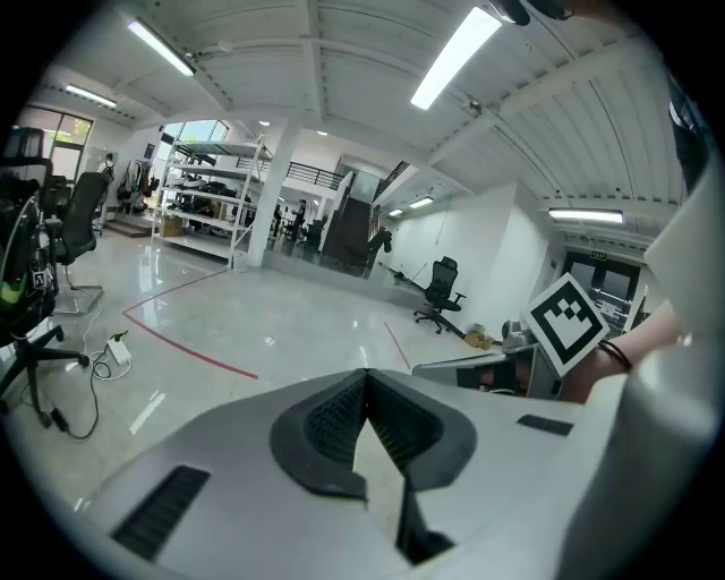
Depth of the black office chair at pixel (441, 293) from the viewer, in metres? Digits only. 2.83
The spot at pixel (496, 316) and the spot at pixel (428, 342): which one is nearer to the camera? spot at pixel (428, 342)
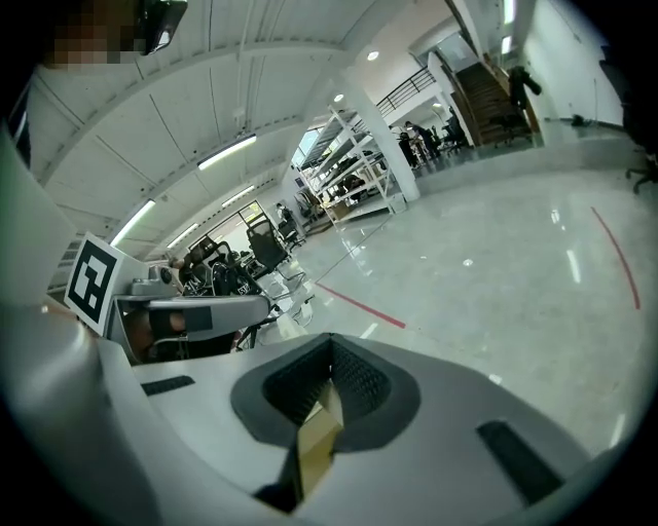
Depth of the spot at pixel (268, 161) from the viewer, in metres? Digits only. 4.13
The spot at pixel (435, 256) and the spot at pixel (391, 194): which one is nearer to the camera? spot at pixel (435, 256)
